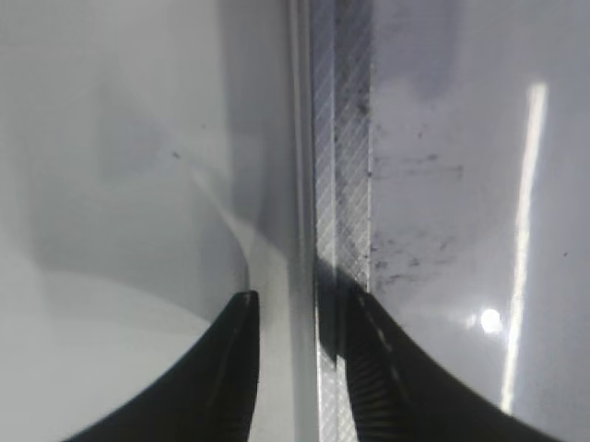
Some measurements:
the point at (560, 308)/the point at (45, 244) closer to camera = point at (45, 244)
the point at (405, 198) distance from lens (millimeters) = 118
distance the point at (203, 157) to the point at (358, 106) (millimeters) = 39
